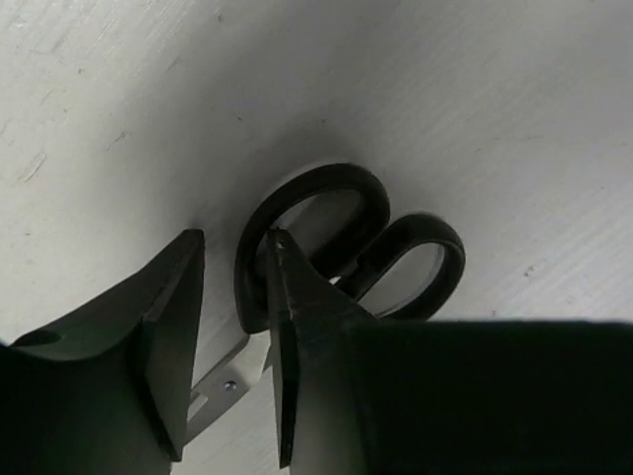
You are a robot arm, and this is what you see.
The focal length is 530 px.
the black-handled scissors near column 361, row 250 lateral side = right
